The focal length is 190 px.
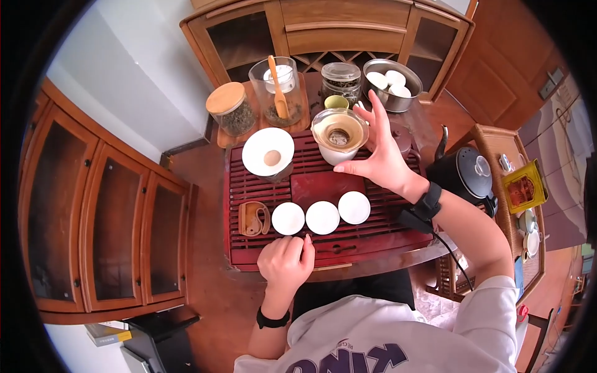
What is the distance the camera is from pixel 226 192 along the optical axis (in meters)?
0.37

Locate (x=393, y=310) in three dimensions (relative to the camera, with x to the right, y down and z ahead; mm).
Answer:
(187, 235, 333)

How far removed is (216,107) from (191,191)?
94.1 cm

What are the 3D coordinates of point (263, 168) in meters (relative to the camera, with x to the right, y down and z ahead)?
(-0.068, -0.051, 0.292)

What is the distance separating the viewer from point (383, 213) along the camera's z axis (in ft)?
1.13

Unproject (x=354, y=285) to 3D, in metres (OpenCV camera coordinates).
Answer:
(0.129, 0.228, 0.470)

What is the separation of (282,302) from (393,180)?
274mm

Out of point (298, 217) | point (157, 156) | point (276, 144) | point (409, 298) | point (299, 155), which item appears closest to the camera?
point (276, 144)

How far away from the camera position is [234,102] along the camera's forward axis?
350 mm

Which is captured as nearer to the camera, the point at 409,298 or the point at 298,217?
the point at 298,217

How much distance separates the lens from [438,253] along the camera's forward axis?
0.36m

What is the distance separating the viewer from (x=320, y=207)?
0.30 metres

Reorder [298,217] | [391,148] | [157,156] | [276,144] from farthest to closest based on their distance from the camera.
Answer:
1. [157,156]
2. [298,217]
3. [276,144]
4. [391,148]

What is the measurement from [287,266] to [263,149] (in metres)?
0.19

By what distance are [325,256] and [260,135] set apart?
23.7 centimetres

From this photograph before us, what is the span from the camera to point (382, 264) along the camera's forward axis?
0.36 metres

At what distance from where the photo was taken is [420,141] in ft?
1.41

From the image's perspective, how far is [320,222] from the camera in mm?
301

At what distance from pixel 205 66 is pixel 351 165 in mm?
914

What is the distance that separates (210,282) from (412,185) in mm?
1245

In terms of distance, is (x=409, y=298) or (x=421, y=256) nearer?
(x=421, y=256)

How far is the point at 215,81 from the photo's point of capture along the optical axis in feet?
2.42
